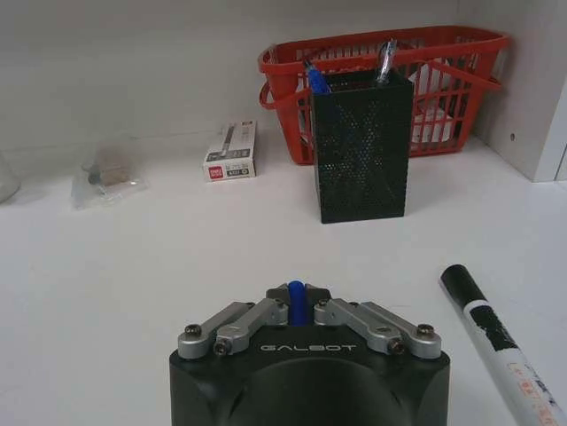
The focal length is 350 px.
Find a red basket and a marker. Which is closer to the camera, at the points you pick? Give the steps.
Red basket: at (447, 61), depth ≈ 32.0 cm
Marker: at (532, 404), depth ≈ 14.8 cm
Comparison: 14.8 < 32.0
Closer: marker
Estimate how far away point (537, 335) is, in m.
0.185
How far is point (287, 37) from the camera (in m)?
0.461
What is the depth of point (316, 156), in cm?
27.0
